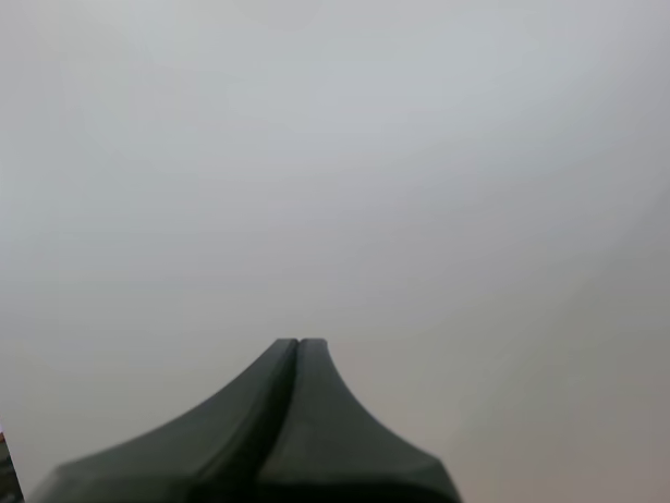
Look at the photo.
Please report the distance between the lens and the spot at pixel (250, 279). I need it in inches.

20 inches

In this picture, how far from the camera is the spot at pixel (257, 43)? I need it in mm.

487 millimetres

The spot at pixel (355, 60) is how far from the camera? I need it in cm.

49 centimetres

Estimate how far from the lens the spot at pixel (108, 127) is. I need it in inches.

20 inches

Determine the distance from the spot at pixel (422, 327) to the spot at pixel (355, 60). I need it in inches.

13 inches

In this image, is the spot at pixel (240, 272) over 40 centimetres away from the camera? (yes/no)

yes

